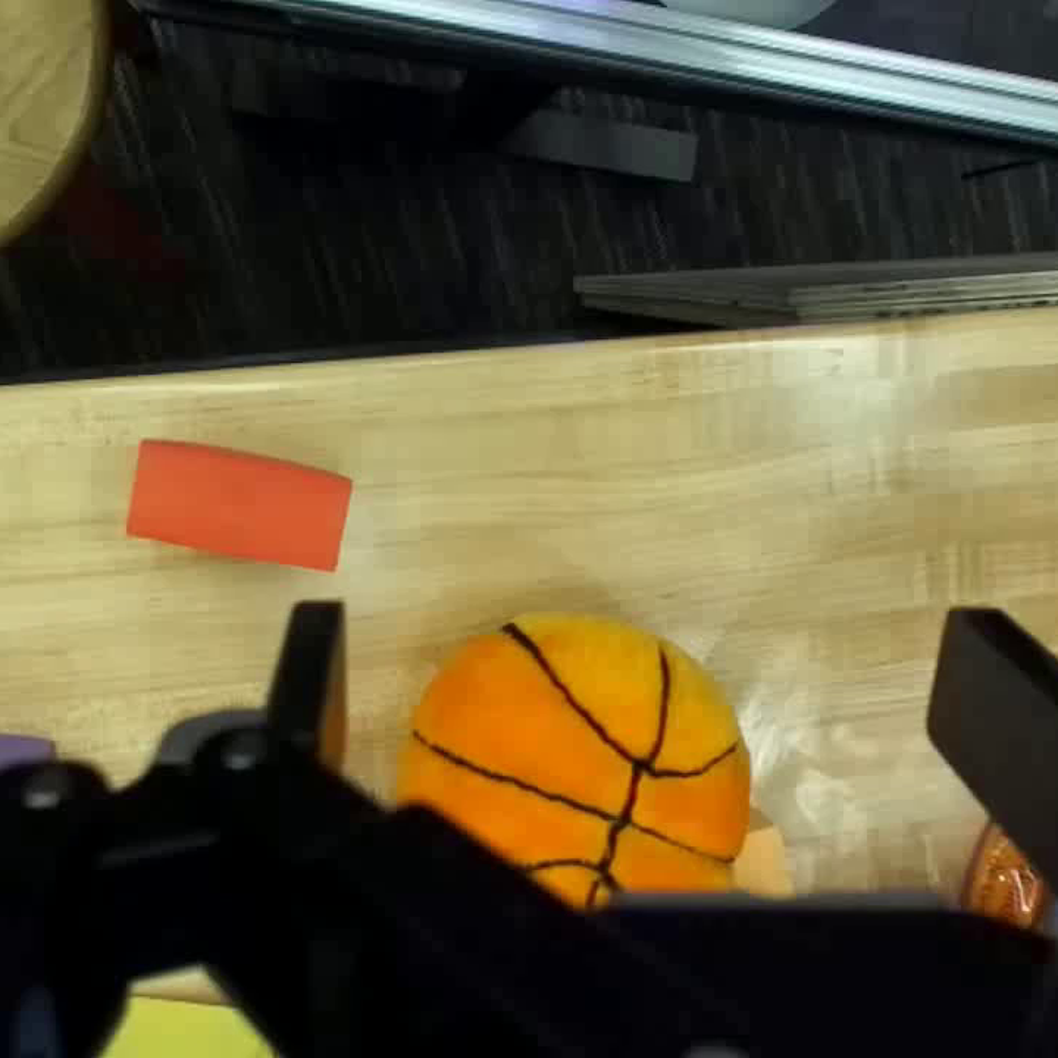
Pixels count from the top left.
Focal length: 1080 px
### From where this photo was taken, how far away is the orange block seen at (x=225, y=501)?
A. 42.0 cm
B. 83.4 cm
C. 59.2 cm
A. 42.0 cm

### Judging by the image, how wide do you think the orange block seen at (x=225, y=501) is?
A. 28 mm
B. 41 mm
B. 41 mm

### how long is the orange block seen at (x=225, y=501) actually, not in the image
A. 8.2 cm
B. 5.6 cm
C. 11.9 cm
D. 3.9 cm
A. 8.2 cm

